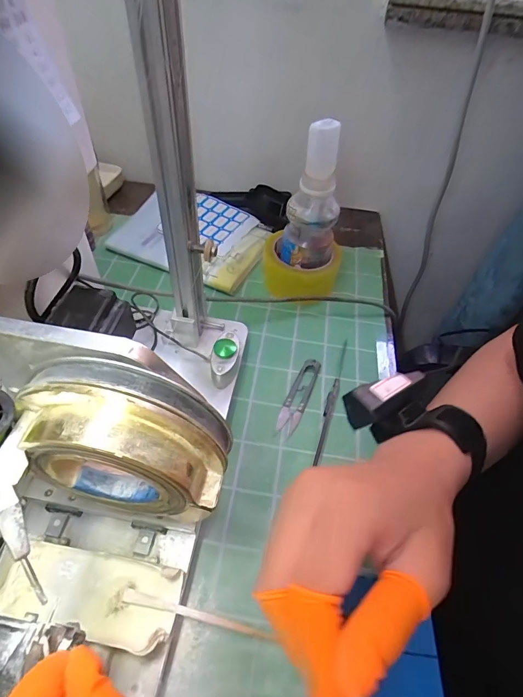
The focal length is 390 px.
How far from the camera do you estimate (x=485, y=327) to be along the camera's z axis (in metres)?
0.616

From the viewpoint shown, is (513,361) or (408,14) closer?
(513,361)

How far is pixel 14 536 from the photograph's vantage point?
176 millimetres

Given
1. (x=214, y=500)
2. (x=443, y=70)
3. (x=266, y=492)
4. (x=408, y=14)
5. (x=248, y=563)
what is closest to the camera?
(x=214, y=500)

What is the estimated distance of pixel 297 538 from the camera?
0.595 ft

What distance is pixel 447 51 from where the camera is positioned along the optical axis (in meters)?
0.459

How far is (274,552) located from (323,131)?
37.8 centimetres

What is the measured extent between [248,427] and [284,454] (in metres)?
0.045

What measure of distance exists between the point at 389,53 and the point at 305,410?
0.435m

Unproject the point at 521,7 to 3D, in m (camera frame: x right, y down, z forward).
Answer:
(0.270, -0.355, 0.405)

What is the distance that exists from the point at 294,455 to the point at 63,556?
0.208 m

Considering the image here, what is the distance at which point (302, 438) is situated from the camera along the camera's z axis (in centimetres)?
39.3

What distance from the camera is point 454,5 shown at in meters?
0.411

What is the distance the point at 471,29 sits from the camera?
426mm

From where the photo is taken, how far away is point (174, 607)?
277mm

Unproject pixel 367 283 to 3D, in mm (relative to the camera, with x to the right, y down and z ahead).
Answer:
(147, -91, 544)

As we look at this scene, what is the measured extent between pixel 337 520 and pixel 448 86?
578mm

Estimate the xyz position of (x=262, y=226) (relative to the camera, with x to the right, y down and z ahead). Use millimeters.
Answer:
(1, -189, 603)

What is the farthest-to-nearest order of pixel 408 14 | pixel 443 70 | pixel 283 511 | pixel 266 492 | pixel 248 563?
pixel 443 70 > pixel 408 14 > pixel 266 492 > pixel 248 563 > pixel 283 511

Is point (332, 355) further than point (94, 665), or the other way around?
point (332, 355)

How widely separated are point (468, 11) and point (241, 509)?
55.9 centimetres

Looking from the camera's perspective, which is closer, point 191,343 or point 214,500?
point 214,500

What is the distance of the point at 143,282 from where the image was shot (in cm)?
51.7
